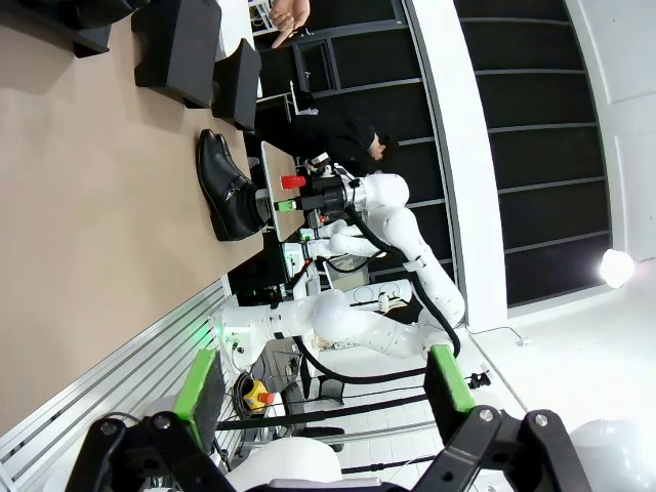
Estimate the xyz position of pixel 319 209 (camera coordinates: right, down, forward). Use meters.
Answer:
(-0.020, -0.106, 0.931)

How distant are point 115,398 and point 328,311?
0.602 m

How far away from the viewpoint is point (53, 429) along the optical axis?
382 mm

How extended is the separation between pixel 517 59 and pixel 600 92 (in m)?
1.184

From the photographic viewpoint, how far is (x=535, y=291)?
4.290 m

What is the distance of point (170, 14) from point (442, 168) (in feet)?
13.905

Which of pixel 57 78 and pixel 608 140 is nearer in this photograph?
pixel 57 78

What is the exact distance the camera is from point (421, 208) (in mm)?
4543

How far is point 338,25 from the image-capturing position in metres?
4.241

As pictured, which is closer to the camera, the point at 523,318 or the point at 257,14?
the point at 257,14

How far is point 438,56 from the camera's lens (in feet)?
12.876

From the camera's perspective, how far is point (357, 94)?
14.391 ft

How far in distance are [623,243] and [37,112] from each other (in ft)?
17.539

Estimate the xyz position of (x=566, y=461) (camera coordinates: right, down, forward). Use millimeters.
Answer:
(70, 61, 80)

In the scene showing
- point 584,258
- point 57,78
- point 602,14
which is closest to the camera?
point 57,78

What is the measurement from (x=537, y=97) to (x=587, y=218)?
1.698 meters

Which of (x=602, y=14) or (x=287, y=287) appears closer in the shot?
(x=287, y=287)

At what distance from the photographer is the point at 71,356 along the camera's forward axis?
0.327 metres

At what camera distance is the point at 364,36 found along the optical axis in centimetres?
423.7

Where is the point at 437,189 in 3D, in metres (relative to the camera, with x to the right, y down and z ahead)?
(1.372, -0.782, 4.470)

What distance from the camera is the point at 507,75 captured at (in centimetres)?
388.2

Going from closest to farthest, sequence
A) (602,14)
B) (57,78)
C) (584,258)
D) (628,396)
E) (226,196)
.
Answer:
(57,78) < (226,196) < (628,396) < (602,14) < (584,258)

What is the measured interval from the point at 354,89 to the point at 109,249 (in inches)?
174.87
